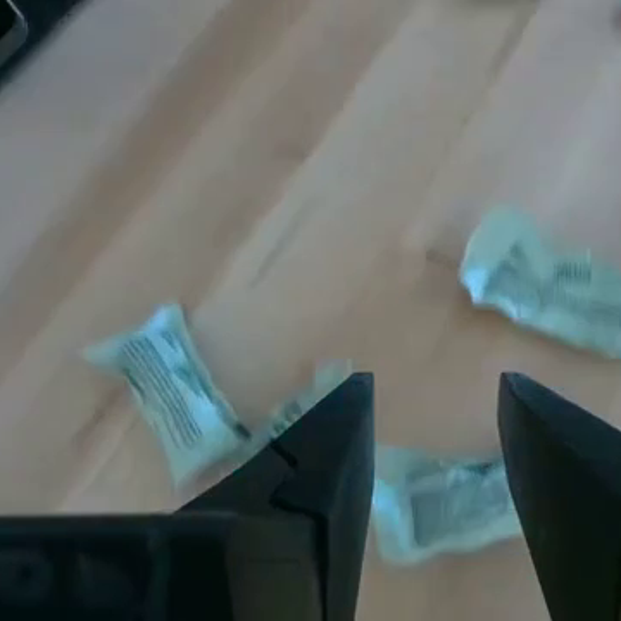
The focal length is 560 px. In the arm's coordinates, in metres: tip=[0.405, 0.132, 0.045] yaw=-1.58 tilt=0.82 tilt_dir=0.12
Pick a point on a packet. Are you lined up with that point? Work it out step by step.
Packet: at (440, 501)
Spot straight below the gripper: (458, 454)
Offset right in the picture ≈ -0.005 m
Offset up in the picture ≈ -0.012 m
Picture right, in the arm's axes = (cos(yaw), sin(yaw)) = (cos(-1.58), sin(-1.58)) = (-0.009, -1.000)
Picture up, in the arm's axes = (-sin(yaw), cos(yaw)) = (1.000, -0.009)
Move = offset right * picture right + offset up * picture up = -0.005 * (-0.009, -1.000) + (-0.012) * (1.000, -0.009) = (-0.012, 0.005) m
New position = tip + move = (0.405, 0.132) + (-0.012, 0.005) = (0.393, 0.137) m
Length of the move = sqrt((-0.012)^2 + 0.005^2) = 0.013 m
Lined up (within 0.02 m)? 0.013 < 0.02, so yes
